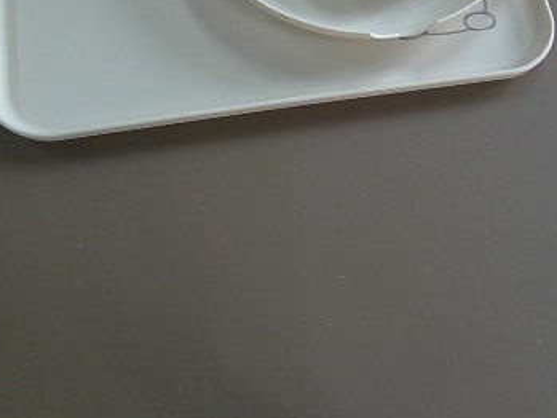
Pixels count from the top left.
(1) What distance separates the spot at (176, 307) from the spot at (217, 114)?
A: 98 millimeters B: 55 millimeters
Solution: A
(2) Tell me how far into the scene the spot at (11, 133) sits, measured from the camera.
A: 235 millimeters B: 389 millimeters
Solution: B
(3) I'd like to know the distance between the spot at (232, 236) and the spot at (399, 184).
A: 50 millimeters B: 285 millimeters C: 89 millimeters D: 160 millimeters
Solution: C
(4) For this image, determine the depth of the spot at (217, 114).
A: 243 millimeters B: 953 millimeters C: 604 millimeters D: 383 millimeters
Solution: D
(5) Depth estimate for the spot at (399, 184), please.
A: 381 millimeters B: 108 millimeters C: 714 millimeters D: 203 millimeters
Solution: A
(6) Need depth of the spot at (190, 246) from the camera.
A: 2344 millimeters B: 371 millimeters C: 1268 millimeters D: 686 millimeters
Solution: B
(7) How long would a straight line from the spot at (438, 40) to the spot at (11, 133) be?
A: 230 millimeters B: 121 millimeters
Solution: A
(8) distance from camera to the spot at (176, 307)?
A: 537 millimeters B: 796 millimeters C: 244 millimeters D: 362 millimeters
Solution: D
